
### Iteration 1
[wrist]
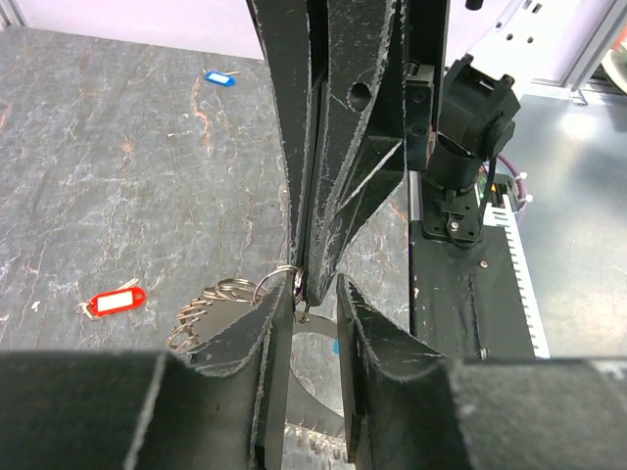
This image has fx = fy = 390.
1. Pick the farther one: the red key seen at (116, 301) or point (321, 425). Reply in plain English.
The red key seen at (116, 301) is further away.
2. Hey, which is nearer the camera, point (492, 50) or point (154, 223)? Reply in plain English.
Pretty sure it's point (492, 50).

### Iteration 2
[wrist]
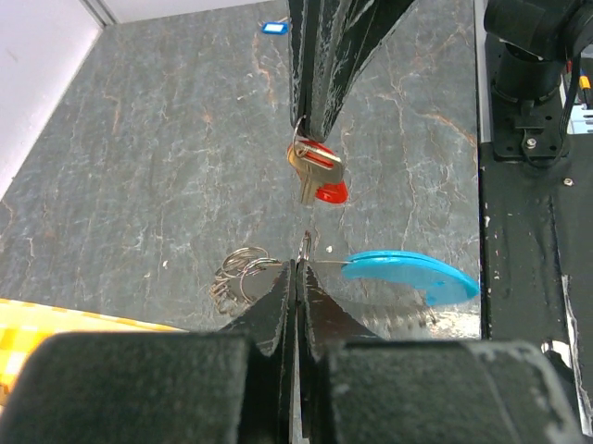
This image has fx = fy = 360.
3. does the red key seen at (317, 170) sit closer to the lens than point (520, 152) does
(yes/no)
Yes
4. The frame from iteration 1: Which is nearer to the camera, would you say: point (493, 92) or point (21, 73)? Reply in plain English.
It's point (493, 92).

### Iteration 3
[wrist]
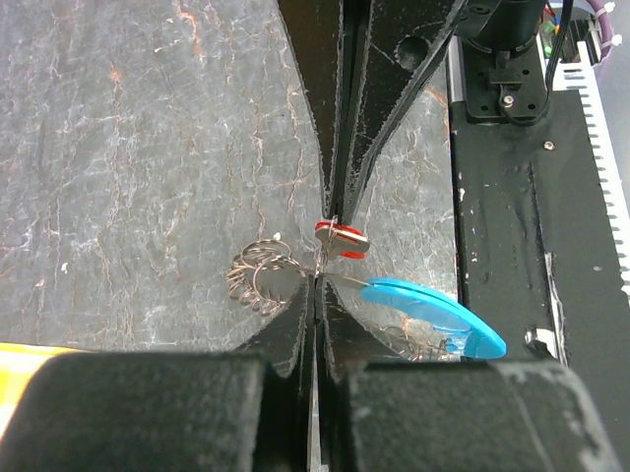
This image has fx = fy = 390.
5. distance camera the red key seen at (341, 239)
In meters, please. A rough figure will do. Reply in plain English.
Maybe 0.15m.
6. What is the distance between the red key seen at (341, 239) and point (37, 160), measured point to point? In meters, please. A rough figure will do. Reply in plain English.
About 0.41m apart.
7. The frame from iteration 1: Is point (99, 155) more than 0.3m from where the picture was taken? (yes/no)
Yes
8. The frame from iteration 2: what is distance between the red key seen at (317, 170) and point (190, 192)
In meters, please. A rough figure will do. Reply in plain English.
Roughly 0.37m.

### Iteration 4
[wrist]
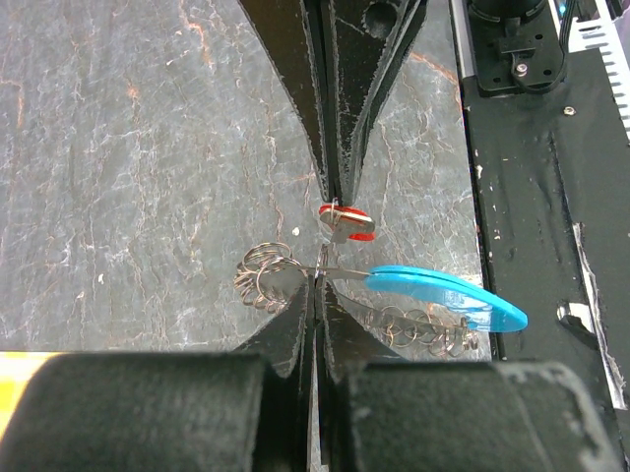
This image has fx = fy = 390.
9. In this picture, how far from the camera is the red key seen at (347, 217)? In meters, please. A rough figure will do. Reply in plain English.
It's 0.15m away.
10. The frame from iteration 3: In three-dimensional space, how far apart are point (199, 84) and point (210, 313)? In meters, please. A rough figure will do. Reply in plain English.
roughly 0.25m

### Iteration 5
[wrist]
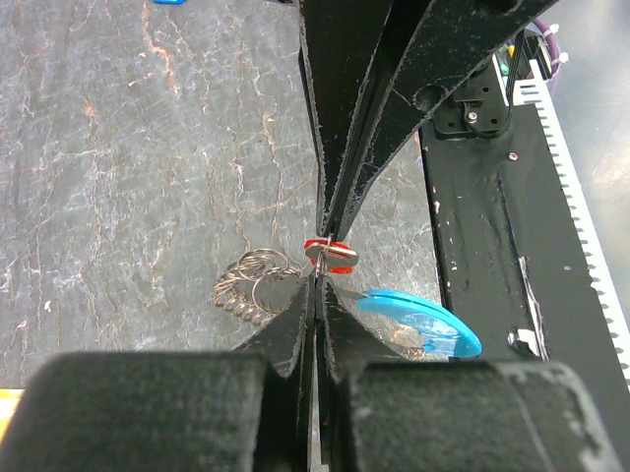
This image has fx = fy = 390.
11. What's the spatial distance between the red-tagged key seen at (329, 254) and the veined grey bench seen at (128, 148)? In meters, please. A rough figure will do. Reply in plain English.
~0.35m
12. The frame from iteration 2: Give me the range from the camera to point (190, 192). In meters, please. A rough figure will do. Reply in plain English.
About 0.48m from the camera.

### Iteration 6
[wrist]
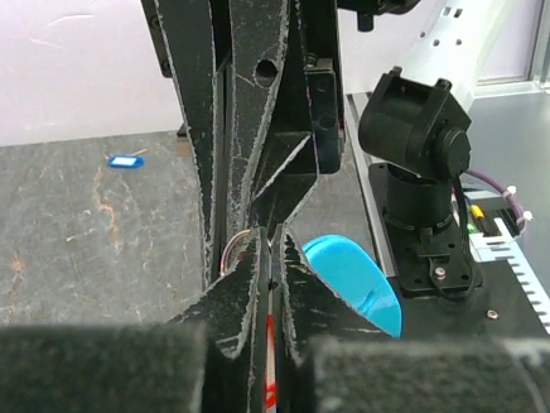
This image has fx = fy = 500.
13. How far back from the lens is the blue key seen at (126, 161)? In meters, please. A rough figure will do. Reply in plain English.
0.66m, roughly.
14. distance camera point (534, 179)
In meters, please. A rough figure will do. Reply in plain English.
Point (534, 179) sits about 0.54m away.
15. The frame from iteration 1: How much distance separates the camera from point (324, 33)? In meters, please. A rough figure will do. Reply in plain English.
It's roughly 0.13m from the lens.
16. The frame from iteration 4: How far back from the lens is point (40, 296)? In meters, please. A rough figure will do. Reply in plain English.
Roughly 0.39m.
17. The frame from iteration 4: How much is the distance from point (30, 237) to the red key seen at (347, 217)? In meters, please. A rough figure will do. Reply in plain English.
Straight line: 0.42m.
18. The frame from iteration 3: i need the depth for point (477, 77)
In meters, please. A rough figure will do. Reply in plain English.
The depth is 0.36m.
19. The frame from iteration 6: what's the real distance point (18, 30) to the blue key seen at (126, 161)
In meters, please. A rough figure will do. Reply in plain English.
I get 0.25m.
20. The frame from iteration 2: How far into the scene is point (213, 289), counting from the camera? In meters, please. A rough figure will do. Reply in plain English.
Depth: 0.41m.
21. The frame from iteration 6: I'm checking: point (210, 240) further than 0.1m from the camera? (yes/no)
Yes
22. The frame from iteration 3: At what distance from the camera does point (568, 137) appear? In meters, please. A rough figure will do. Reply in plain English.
About 0.33m.
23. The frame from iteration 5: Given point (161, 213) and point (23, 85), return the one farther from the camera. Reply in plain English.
Point (23, 85) is farther.
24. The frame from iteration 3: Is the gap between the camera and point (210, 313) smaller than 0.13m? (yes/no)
No
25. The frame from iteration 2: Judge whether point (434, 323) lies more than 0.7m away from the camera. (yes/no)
No
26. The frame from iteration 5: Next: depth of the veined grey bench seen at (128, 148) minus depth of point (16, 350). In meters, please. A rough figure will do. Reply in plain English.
The veined grey bench seen at (128, 148) is 0.08m farther back.
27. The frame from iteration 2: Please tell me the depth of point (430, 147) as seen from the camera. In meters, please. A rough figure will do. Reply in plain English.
0.42m or so.
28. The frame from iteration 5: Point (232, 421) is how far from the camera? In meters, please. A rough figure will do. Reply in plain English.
Approximately 0.03m.
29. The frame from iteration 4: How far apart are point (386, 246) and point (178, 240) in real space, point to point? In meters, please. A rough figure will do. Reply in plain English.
Looks like 0.20m.
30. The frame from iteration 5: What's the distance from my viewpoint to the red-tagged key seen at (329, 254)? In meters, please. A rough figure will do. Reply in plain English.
The depth is 0.16m.
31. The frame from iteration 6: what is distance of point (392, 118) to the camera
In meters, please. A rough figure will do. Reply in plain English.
Roughly 0.40m from the viewpoint.
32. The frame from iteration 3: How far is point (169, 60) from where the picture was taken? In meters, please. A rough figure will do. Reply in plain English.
Estimated at 0.44m.
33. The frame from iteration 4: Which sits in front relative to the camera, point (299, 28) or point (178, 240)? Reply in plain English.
Point (299, 28) is nearer.
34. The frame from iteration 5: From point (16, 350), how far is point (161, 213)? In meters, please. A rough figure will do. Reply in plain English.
Close to 0.17m.
